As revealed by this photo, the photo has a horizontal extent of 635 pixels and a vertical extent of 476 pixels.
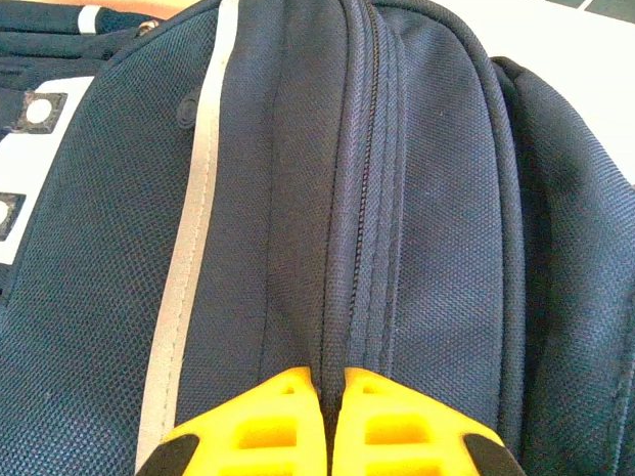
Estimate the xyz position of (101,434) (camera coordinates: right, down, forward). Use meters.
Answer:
(-0.061, 0.055, 0.113)

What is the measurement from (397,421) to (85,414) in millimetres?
94

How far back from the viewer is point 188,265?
0.407ft

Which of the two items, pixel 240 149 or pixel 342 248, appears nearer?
pixel 342 248

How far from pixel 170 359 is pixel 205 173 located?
58 mm

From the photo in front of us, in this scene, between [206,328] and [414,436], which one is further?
[206,328]

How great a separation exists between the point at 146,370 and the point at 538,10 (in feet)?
1.645

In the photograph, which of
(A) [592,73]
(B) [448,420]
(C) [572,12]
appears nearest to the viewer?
(B) [448,420]

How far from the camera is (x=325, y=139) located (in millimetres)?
102

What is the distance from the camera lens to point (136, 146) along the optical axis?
143 millimetres

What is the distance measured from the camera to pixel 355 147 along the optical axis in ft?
0.320

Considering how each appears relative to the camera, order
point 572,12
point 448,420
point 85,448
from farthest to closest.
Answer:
point 572,12, point 85,448, point 448,420

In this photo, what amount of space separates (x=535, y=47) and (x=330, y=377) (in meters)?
0.520

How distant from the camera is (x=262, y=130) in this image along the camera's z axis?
12.8 centimetres

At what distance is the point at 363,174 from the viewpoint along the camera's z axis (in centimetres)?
9.8

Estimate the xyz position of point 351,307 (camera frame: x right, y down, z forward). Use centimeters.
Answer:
(0.7, 1.5, 8.9)

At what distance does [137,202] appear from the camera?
0.135 metres

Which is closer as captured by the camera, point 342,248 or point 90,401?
point 342,248

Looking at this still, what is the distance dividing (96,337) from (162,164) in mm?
59

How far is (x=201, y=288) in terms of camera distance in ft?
0.396

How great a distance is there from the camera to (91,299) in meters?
0.127

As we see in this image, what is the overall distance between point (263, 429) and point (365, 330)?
32 millimetres

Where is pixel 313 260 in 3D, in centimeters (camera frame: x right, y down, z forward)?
(-0.1, 0.5, 9.5)
